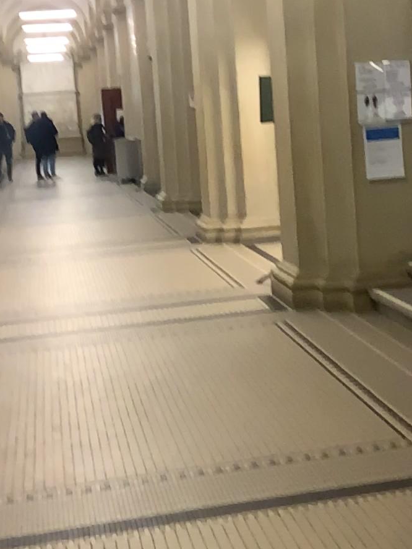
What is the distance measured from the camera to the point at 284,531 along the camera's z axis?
3.64 metres

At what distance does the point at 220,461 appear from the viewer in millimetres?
4359

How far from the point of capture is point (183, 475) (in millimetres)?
4241

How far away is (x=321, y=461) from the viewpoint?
4.28m

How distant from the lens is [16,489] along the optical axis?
421cm
